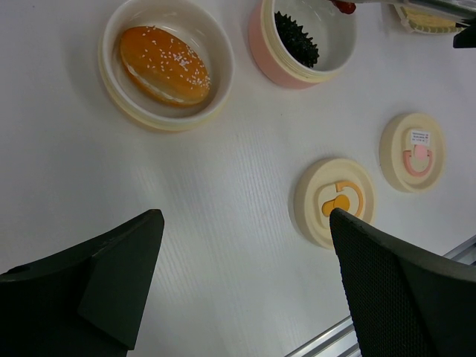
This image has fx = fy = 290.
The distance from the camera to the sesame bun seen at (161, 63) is 0.23 m.
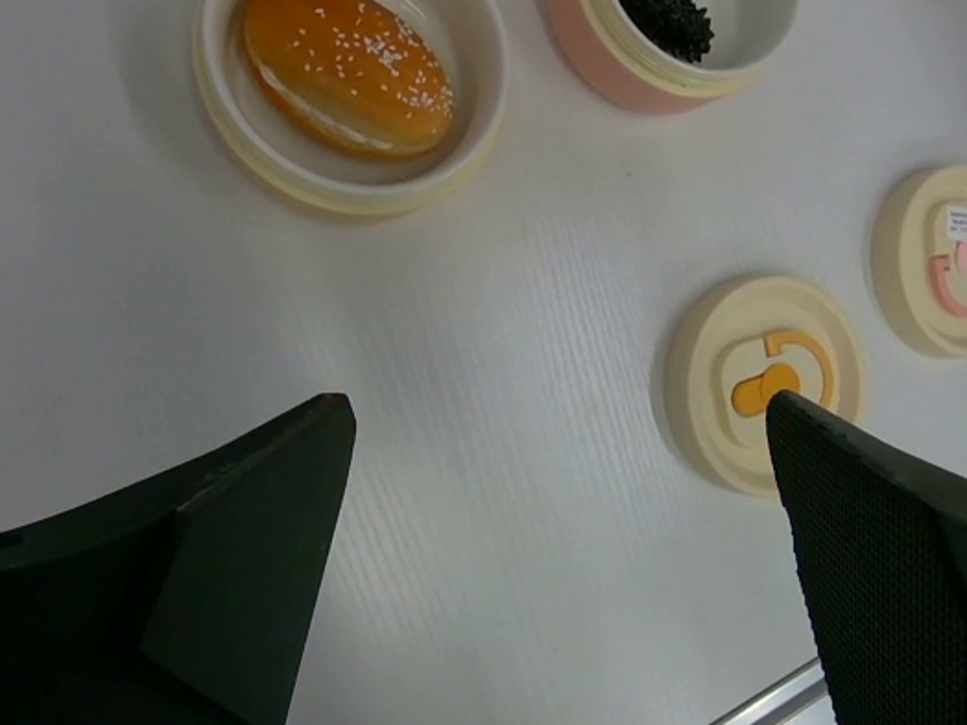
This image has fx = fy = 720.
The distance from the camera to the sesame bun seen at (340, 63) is 0.25 m.
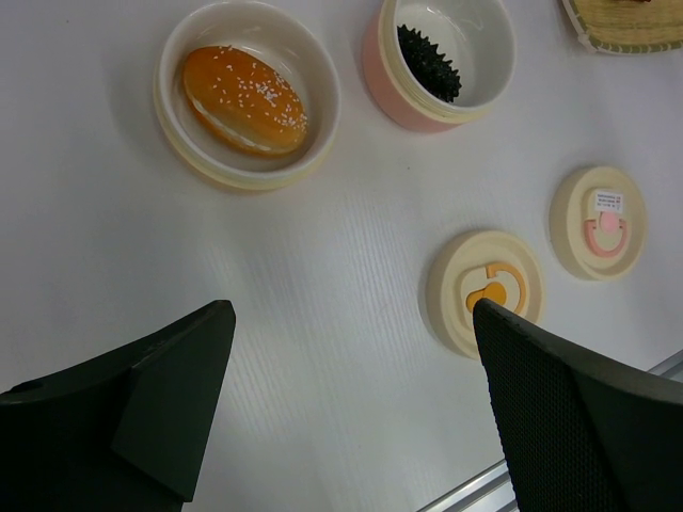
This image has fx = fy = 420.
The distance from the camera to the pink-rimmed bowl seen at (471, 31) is 0.35 m.
